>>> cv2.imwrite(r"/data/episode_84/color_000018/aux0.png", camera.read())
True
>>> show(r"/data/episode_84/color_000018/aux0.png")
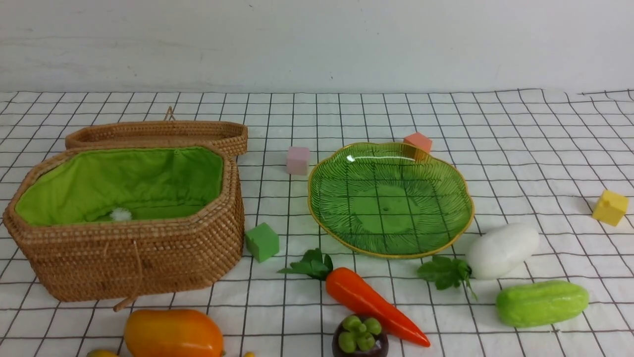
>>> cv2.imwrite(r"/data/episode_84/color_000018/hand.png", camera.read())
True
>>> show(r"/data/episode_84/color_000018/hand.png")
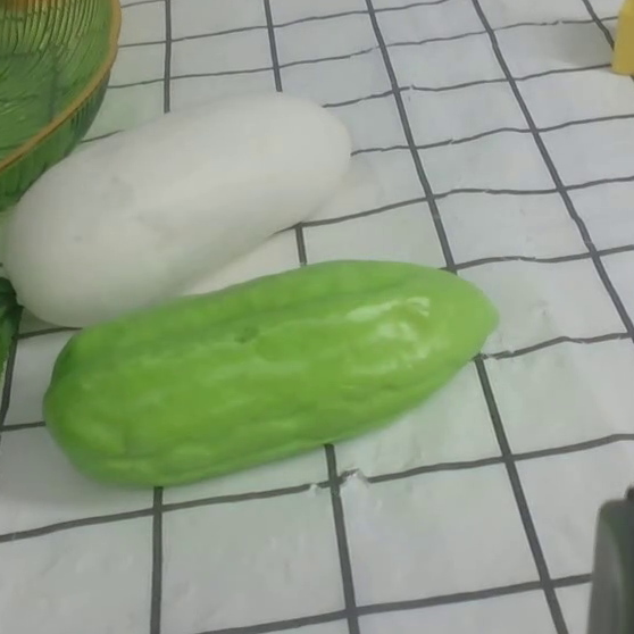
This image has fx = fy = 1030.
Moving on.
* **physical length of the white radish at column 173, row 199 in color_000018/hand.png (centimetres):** 13
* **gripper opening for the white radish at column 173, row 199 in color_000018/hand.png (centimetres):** 5
